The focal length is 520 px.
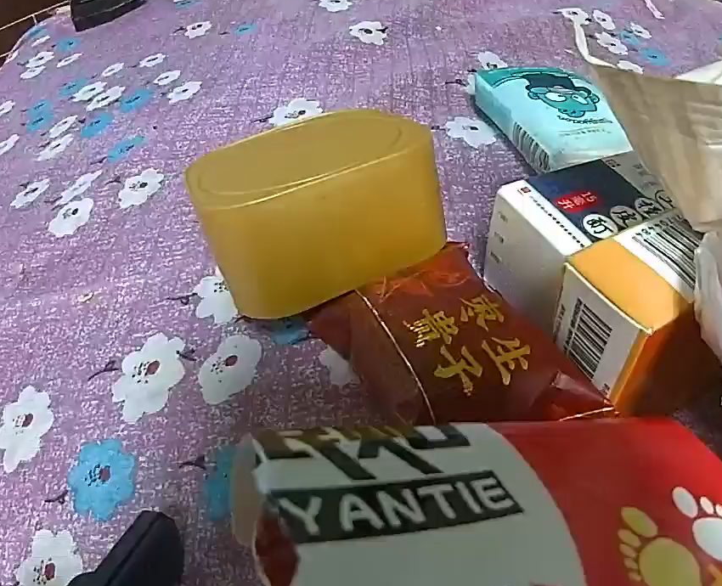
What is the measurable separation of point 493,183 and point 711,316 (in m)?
0.11

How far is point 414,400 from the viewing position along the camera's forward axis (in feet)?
0.32

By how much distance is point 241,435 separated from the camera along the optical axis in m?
0.13

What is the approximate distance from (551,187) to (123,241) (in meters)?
0.14

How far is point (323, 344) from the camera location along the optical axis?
0.14 metres

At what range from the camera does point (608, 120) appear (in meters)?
0.18

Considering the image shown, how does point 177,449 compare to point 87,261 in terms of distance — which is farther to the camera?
point 87,261

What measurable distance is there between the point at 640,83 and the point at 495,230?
0.07m

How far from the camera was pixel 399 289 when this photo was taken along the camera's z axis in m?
0.12

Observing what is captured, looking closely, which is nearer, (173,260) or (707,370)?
(707,370)

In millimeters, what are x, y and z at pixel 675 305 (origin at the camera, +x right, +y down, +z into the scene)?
(59, 1, 86)

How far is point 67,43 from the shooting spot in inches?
14.14

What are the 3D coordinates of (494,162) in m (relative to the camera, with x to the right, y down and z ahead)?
(0.050, -0.051, 0.192)

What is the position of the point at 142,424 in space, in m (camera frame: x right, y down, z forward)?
(-0.060, 0.034, 0.129)

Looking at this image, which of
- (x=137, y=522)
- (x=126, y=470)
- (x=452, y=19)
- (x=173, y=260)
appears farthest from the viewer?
(x=452, y=19)

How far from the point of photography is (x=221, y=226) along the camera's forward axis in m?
0.12

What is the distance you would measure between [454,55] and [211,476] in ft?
0.78

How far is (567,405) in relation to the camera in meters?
0.10

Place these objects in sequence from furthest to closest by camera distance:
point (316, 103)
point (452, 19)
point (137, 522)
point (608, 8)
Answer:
point (608, 8) > point (452, 19) > point (316, 103) > point (137, 522)

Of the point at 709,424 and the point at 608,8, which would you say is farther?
the point at 608,8

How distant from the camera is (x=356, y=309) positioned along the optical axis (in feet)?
0.40

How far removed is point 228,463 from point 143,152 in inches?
6.21

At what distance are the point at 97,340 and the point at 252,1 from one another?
1.042ft
